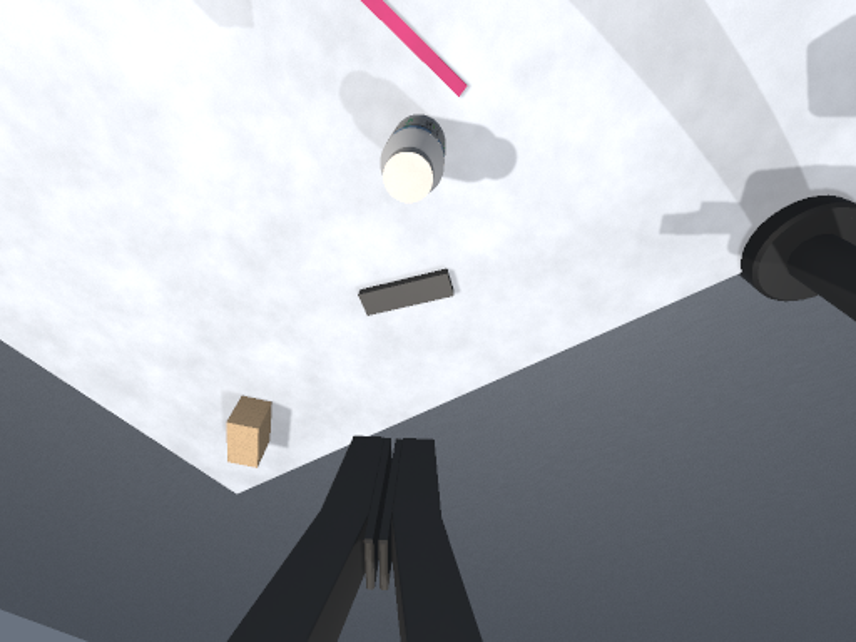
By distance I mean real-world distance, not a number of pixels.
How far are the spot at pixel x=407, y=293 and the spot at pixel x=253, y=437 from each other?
25.5 cm.
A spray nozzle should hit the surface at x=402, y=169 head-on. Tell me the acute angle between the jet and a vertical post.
0°.
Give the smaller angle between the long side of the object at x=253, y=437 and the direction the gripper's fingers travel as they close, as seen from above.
77°.
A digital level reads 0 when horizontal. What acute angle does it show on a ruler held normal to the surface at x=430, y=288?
89°.
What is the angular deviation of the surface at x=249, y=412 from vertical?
0°.
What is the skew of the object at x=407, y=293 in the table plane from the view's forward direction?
69°.
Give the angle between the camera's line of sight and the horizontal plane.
55°.
